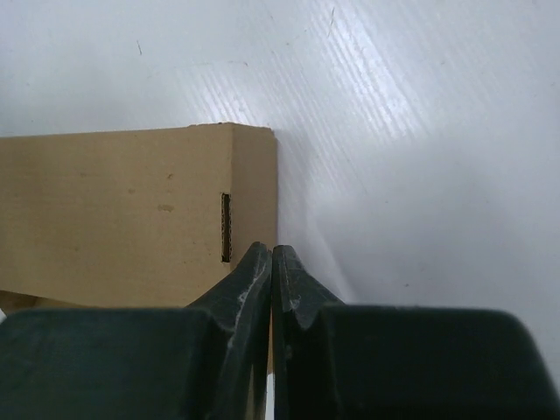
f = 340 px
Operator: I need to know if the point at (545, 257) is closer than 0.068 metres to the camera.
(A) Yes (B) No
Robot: B
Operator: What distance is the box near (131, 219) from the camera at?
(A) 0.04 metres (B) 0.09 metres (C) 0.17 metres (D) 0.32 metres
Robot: C
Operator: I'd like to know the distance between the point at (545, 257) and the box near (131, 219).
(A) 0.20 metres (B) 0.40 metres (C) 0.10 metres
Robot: A
